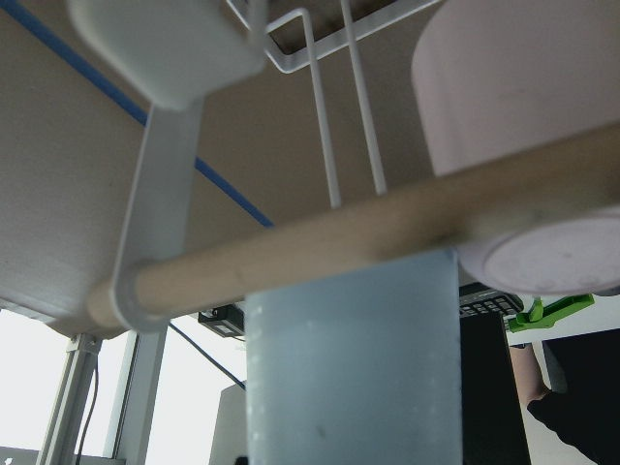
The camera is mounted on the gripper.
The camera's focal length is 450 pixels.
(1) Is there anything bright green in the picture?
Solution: Yes, there is a bright green clip-like object in the background on the right.
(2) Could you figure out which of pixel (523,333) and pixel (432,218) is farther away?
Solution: pixel (523,333)
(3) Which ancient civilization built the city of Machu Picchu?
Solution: The Inca built Machu Picchu.
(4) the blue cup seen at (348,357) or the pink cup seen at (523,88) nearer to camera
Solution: the blue cup
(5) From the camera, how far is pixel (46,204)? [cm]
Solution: 36.8 cm
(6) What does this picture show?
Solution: It shows a close, tilted view of a wooden rod with pale blue and pale pink objects around it in an indoor workspace.
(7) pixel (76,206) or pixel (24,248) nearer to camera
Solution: pixel (76,206)
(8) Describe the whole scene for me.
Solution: A tilted close-up shows a wooden rod running across the view, with a pale blue object and a pale pink cup-like object beside it. A white bracket loops around the rod, and white wire bars stand behind it near a brown surface with a blue line. In the background there are a bright area, dark items, a green clip-like object and part of a person's arm.
